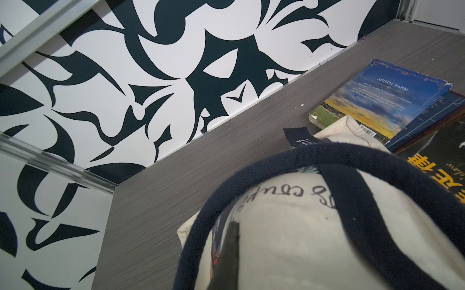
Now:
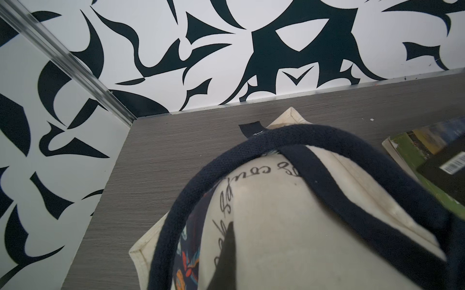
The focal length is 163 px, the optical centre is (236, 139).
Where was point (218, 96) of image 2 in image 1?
[182, 136]
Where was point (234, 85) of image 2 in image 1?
[192, 122]
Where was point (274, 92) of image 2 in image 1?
[226, 114]
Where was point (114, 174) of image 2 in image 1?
[105, 243]
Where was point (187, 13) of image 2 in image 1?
[130, 84]
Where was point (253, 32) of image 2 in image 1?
[186, 78]
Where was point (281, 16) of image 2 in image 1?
[202, 60]
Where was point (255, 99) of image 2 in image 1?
[214, 126]
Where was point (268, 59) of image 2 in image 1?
[208, 92]
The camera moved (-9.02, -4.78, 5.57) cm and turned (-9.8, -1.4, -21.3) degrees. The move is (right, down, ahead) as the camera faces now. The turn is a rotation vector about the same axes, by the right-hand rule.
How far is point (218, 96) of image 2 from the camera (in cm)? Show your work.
Same point in image 1: (182, 136)
Lens distortion: small
Corrected for the turn = (182, 136) rotated by (9.8, 1.4, 21.3) degrees = (195, 89)
Disparity in x = 195 - 218 = -23 px
Pixels from centre = 195 - 236 = -41 px
Depth = (focal length × move right - pixels from centre × move ahead) / disparity = (163 × (-9.02) - (-41) × 5.57) / (-23) = (-1470.26 - (-228.37)) / (-23) = -1241.89 / (-23) = 54.0 cm
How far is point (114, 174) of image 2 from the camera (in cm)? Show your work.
Same point in image 1: (105, 243)
Lens distortion: small, but non-square pixels can throw off triangulation
Estimated depth ≈ 46.9 cm
